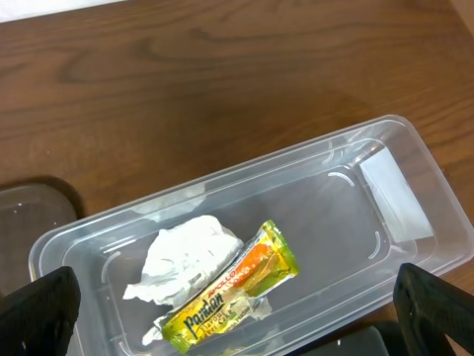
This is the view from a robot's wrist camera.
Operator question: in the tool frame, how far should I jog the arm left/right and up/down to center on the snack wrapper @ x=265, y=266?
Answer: right 0.030 m / down 0.117 m
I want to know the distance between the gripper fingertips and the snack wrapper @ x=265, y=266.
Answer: 0.194 m
